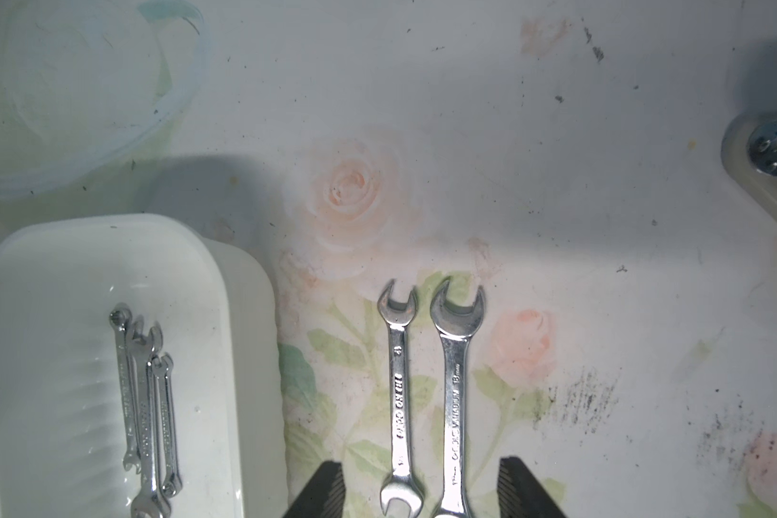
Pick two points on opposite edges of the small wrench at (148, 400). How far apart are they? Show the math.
True size ~ 13.0 cm
Edges: (147, 336), (150, 517)
Size in pixels = sqrt((150 - 147)**2 + (517 - 336)**2) = 181 px
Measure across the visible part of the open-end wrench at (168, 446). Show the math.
True size ~ 10.1 cm
Edges: (161, 357), (172, 497)
Size in pixels = sqrt((172 - 161)**2 + (497 - 357)**2) = 140 px
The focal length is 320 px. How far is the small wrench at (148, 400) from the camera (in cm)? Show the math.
Distance from the camera = focal length * true size / size in pixels = 320 * 13.0 / 181 = 23.0 cm
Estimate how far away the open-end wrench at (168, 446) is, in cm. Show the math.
Distance from the camera = focal length * true size / size in pixels = 320 * 10.1 / 140 = 23.1 cm
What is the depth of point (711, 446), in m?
0.20
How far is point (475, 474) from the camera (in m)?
0.22
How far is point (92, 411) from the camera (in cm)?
24.2
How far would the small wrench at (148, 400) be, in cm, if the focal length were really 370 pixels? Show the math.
Distance from the camera = focal length * true size / size in pixels = 370 * 13.0 / 181 = 26.6 cm
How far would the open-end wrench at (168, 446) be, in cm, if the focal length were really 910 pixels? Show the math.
Distance from the camera = focal length * true size / size in pixels = 910 * 10.1 / 140 = 65.7 cm
